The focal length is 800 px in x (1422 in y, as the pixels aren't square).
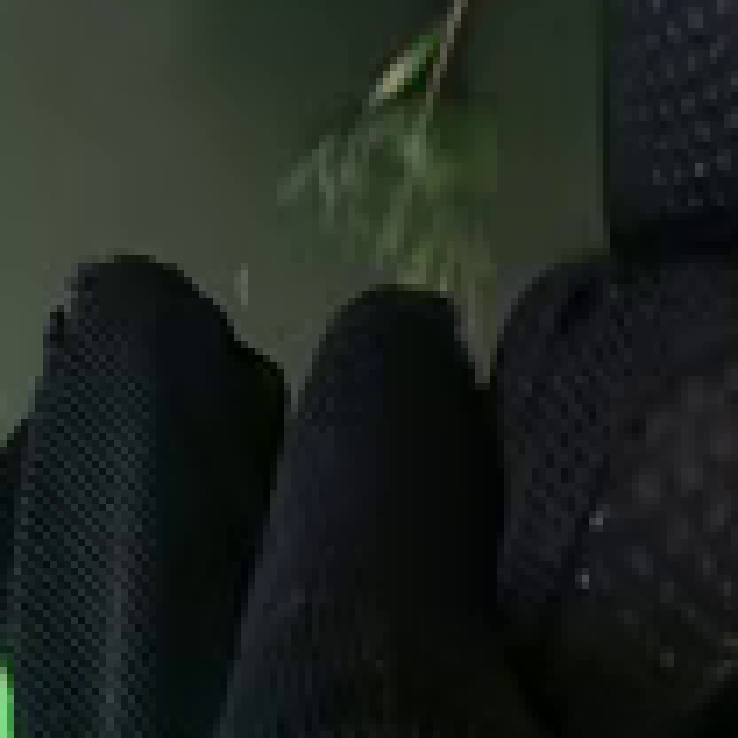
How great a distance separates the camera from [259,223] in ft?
0.535

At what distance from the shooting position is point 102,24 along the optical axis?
134 millimetres

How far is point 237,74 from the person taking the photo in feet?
0.451

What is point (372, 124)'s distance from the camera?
0.140 m

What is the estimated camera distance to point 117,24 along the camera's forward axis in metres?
0.133

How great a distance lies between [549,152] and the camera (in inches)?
5.55

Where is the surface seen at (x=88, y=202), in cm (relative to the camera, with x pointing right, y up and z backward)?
(-5.2, 1.8, -16.3)

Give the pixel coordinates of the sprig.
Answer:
(415, 166)

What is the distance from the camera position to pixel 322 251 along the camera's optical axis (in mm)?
166

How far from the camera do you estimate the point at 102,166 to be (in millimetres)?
156

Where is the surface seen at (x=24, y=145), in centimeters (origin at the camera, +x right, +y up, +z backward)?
(-6.0, 2.2, -15.5)
